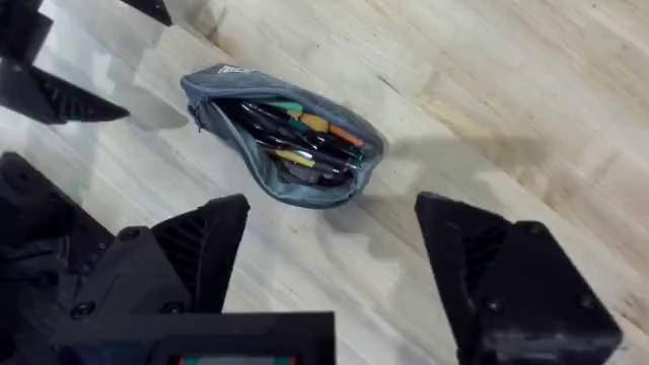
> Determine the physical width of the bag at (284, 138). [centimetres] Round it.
10 centimetres.
